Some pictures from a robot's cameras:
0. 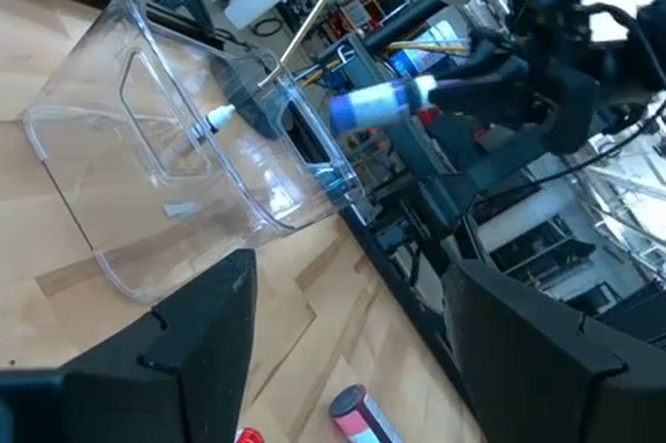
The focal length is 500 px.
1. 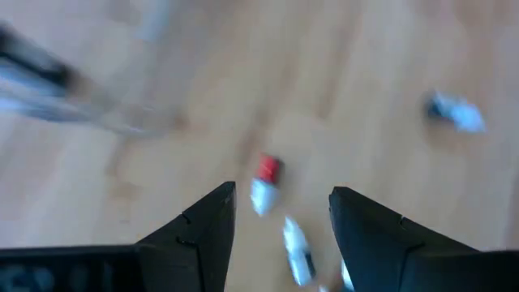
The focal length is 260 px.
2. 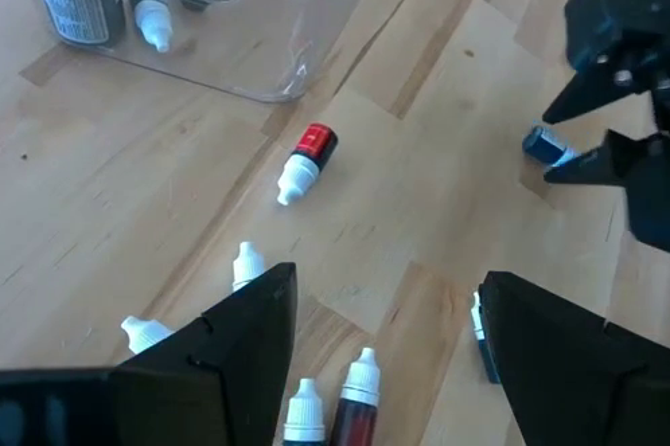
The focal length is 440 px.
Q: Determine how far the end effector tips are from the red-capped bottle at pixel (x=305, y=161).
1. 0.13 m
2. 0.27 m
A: 1. 0.13 m
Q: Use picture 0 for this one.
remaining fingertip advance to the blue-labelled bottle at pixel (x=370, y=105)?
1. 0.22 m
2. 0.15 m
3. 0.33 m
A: 3. 0.33 m
